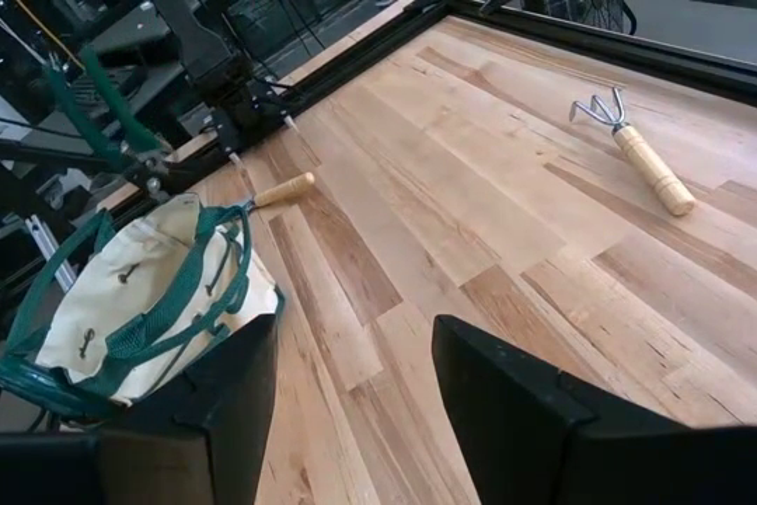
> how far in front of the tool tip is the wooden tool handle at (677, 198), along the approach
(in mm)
approximately 225 millimeters
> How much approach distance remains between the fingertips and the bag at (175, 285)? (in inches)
approximately 7.8 inches
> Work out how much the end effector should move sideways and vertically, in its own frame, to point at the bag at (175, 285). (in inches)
left: 4.5 inches, down: 3.1 inches
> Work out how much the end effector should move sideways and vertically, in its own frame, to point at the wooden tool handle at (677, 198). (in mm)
right: 250 millimeters, down: 22 millimeters
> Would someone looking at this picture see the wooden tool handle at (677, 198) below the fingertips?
no
